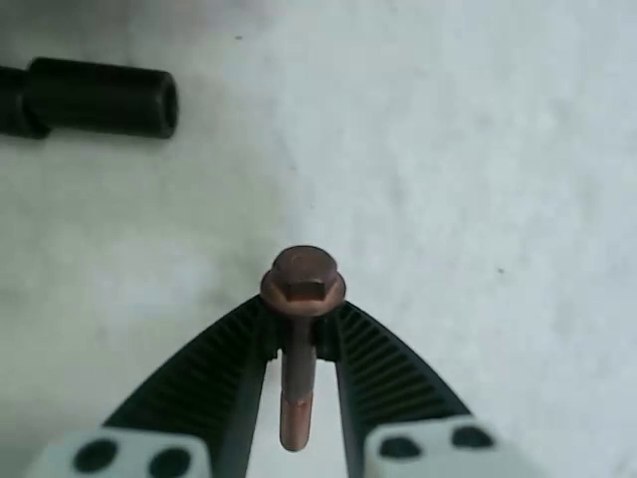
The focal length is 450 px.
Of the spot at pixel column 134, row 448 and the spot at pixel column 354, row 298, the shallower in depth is the spot at pixel column 134, row 448.
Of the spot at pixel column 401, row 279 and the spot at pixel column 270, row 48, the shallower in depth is the spot at pixel column 270, row 48.
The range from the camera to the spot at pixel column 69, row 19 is 12.6 centimetres.
